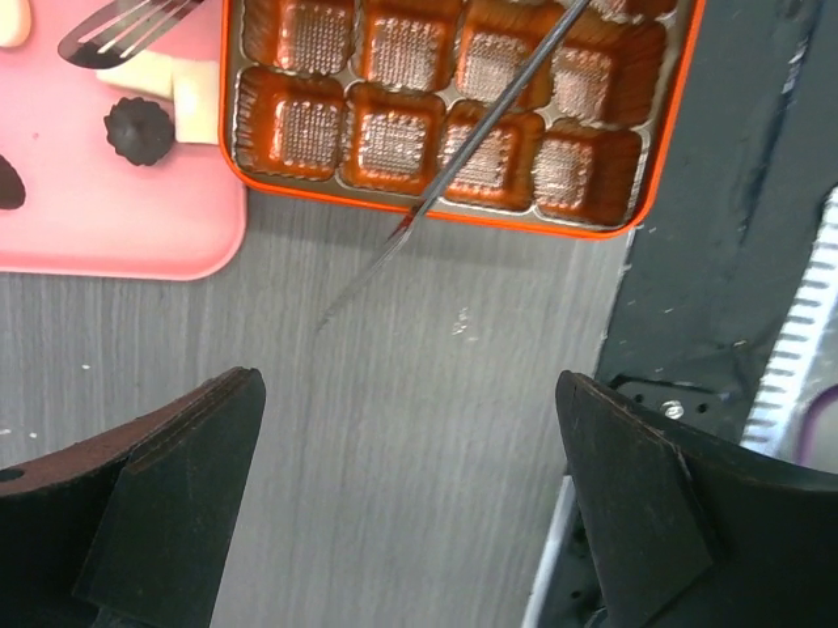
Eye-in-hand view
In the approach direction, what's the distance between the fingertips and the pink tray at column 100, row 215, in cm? That'd be 12.6 centimeters.
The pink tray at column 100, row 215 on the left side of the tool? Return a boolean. true
